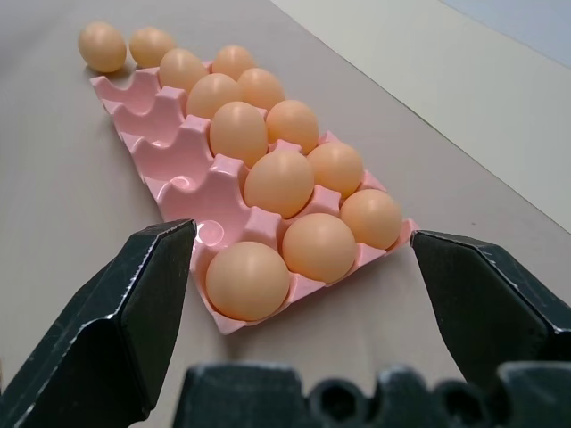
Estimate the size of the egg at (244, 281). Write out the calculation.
True size ≈ 4.0 cm
Endpoints: (205, 281), (289, 281)
Apparent size = 289 − 205 = 84 px
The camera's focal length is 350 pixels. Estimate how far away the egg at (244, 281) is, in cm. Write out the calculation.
Depth = focal length × true size / apparent size = 350 × 4.0 / 84 = 16.7 cm
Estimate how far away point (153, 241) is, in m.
0.073
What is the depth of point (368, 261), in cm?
20.1
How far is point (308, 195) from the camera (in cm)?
21.3
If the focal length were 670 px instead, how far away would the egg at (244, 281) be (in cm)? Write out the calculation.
Depth = focal length × true size / apparent size = 670 × 4.0 / 84 = 31.9 cm
